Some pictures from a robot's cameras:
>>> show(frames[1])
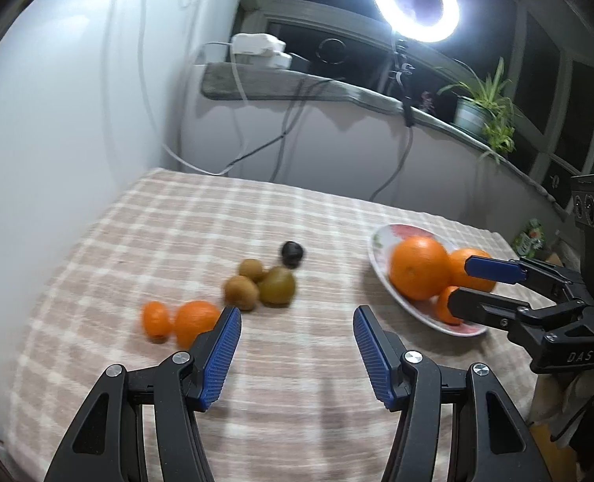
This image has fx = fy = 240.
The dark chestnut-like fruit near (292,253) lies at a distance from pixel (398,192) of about 45 cm.
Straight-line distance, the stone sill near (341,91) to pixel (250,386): 50 cm.
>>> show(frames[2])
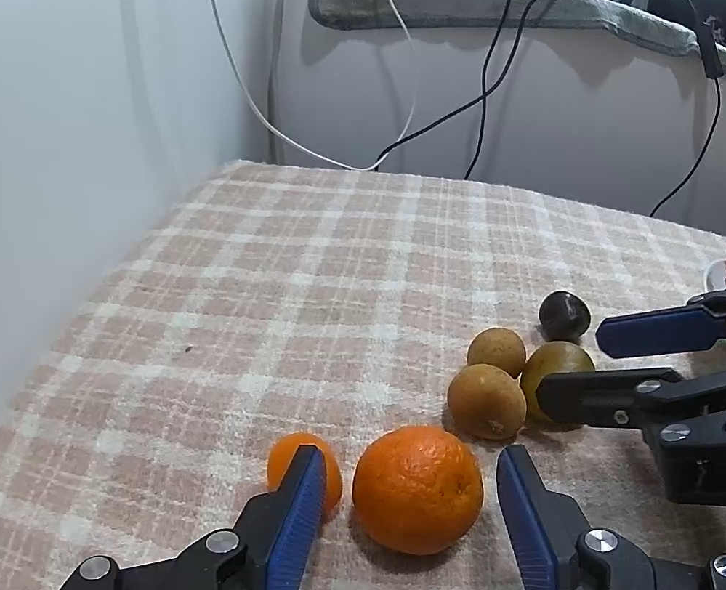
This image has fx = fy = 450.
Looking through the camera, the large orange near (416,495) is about 11 cm away.
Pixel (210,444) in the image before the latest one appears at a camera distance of 10 cm.
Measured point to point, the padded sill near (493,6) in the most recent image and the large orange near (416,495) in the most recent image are 46 cm apart.
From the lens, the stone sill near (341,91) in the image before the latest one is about 42 cm away.
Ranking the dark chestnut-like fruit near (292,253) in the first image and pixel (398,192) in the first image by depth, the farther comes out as pixel (398,192) in the first image.
